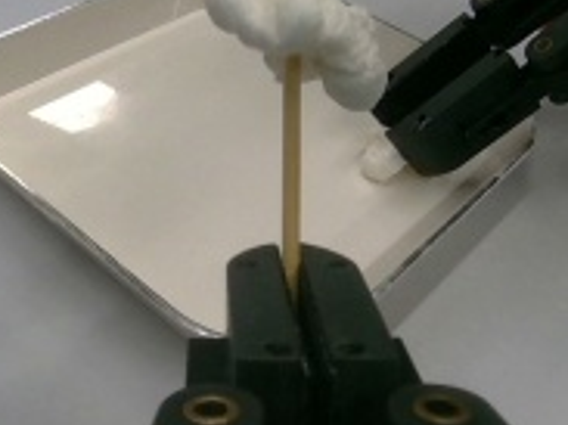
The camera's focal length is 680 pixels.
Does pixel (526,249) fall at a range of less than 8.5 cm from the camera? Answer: No
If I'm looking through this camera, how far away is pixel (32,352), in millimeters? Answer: In camera coordinates, pixel (32,352) has a depth of 157 mm.
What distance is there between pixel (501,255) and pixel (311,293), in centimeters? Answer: Pixel (501,255) and pixel (311,293) sit about 12.9 cm from each other.
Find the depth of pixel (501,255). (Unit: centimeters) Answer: The depth of pixel (501,255) is 20.8 cm.
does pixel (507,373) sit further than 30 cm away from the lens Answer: No
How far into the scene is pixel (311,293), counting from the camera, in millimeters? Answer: Pixel (311,293) lies at roughly 94 mm from the camera.
